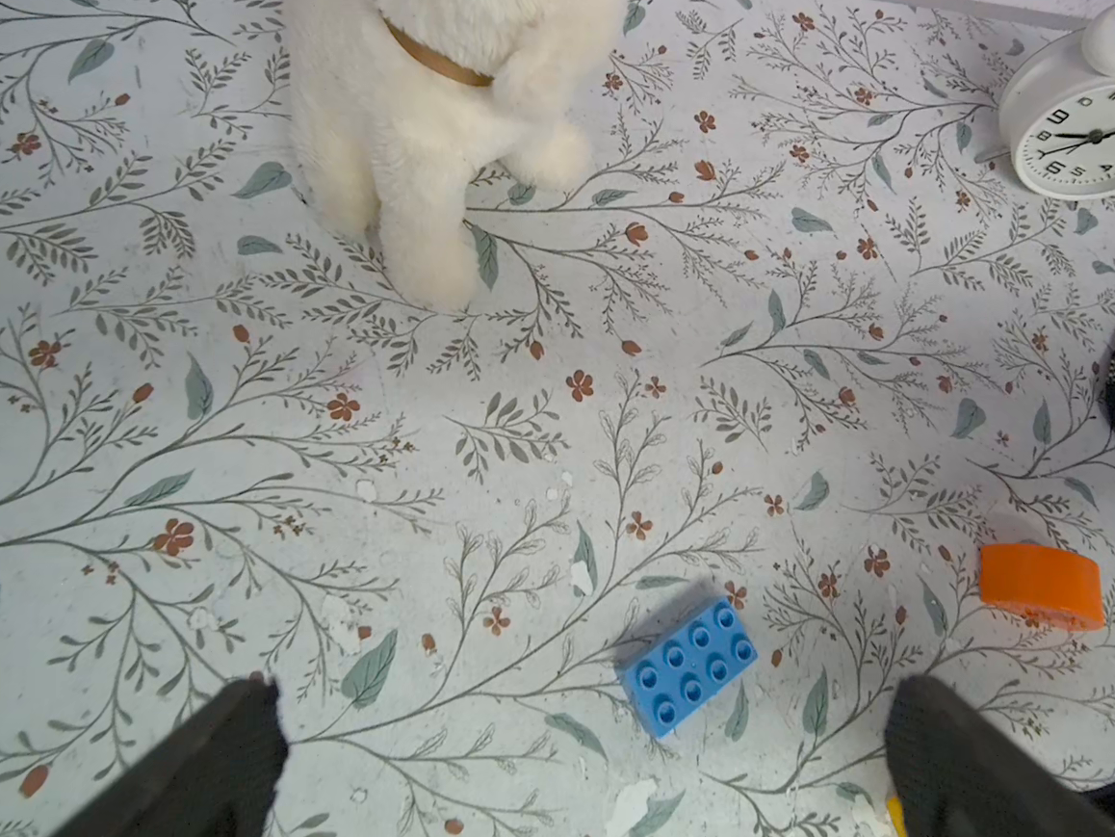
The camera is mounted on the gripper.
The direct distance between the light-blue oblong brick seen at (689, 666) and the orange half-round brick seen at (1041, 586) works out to 8.3 inches.
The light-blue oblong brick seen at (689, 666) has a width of 1.4 inches.
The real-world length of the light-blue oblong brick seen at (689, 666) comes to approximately 2.6 inches.
